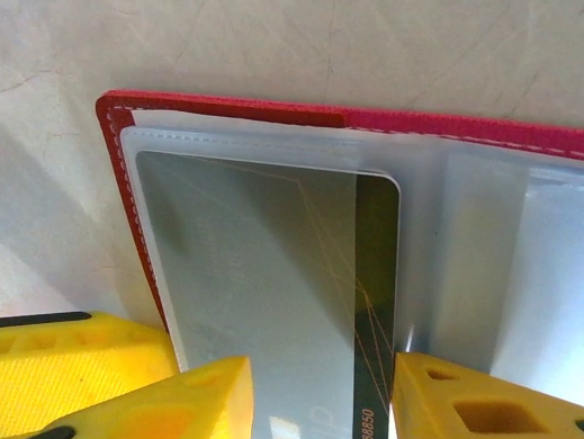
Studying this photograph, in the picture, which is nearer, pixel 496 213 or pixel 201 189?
pixel 496 213

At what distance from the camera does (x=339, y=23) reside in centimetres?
7.0

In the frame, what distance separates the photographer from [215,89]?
88 millimetres

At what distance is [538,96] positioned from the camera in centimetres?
6.2

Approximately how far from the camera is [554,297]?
73 millimetres

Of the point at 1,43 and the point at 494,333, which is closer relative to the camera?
the point at 494,333

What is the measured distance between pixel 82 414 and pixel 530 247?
7.6cm

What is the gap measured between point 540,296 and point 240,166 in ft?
0.19

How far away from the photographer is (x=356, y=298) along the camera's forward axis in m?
0.09

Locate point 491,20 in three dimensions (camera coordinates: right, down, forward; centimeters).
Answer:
(2.8, -2.8, 6.0)

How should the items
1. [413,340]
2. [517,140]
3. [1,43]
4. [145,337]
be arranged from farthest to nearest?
[145,337], [1,43], [413,340], [517,140]

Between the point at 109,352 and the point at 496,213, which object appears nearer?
the point at 496,213

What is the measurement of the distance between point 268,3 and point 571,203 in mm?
59

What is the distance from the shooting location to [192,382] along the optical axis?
0.08 metres

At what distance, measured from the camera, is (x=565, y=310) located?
73 millimetres

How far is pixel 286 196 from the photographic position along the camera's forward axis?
0.277 feet

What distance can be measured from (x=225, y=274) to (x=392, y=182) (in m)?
0.05

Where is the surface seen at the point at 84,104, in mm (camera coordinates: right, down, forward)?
(-50, -28, 108)

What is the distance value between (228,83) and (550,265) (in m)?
0.07

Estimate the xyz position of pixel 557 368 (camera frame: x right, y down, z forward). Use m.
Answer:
(0.049, 0.028, 0.079)

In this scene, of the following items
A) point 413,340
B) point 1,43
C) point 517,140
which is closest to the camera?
point 517,140

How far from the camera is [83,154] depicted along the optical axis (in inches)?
4.62
